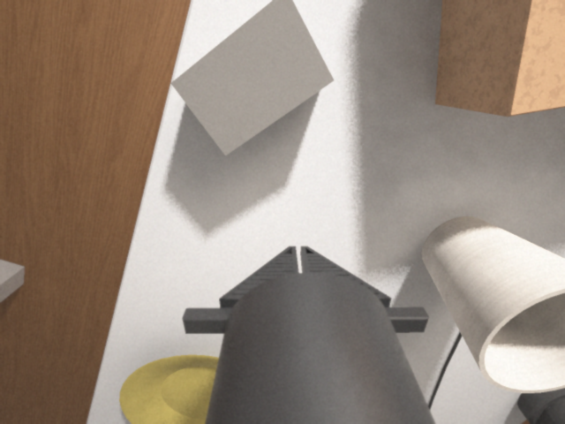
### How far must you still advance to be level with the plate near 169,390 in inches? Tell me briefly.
The plate near 169,390: 2.5 inches.

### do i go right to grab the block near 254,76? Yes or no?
no

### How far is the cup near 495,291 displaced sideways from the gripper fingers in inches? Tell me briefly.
Approximately 4.3 inches to the right.

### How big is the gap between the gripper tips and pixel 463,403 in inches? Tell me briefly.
13.9 inches from the fingertips.

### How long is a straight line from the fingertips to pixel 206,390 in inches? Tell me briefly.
About 10.3 inches straight-line.

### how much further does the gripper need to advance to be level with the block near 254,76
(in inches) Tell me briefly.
Approximately 1.5 inches.

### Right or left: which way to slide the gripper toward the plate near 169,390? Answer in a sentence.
It's left for the plate near 169,390.

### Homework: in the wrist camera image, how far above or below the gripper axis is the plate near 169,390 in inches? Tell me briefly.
9.2 inches down.

